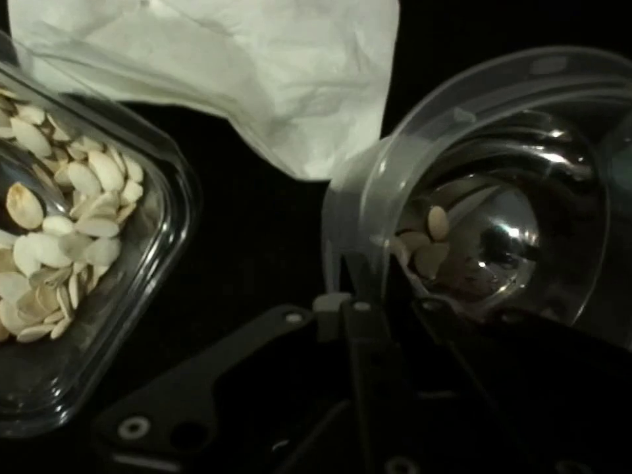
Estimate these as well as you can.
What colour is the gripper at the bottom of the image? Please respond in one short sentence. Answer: The gripper is black.
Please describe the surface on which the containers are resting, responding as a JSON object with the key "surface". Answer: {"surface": "a dark, nearly black surface"}
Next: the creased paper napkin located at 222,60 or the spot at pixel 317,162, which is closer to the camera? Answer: the creased paper napkin located at 222,60
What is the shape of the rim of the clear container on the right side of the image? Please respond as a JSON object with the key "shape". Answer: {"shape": "round"}
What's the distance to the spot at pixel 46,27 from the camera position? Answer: 191 mm
